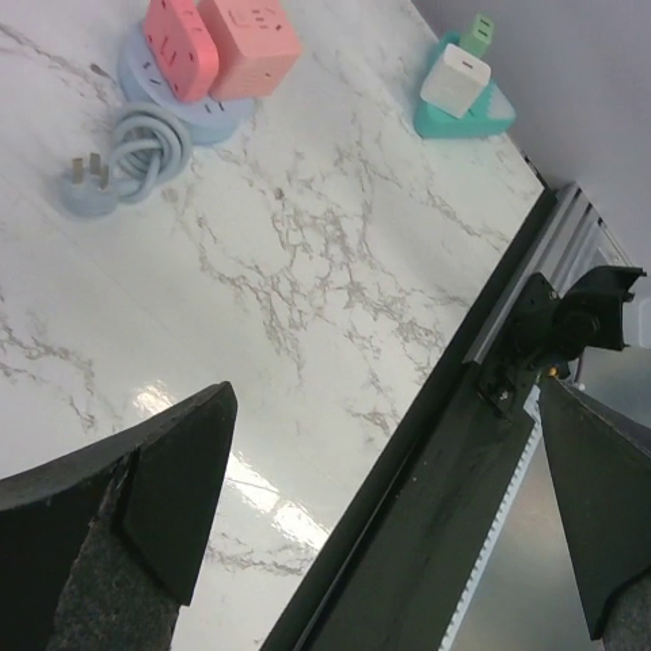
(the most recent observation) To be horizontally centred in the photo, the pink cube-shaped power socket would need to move right.
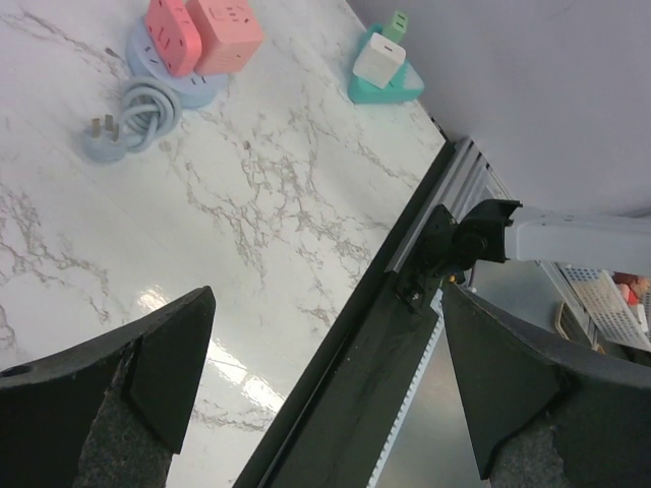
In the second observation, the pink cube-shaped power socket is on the left.
